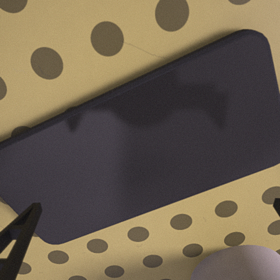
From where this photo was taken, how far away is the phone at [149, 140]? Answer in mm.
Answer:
The depth of the phone at [149, 140] is 128 millimetres.
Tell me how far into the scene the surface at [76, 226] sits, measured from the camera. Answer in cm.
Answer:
The distance from the camera to the surface at [76, 226] is 15.5 centimetres.
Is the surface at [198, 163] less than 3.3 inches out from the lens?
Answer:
No.
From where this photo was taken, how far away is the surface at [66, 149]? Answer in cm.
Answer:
The distance from the camera to the surface at [66, 149] is 12.9 centimetres.
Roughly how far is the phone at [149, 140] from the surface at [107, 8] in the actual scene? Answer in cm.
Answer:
The 3D distance between the phone at [149, 140] and the surface at [107, 8] comes to 6.2 centimetres.
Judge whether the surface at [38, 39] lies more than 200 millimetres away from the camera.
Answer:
No.
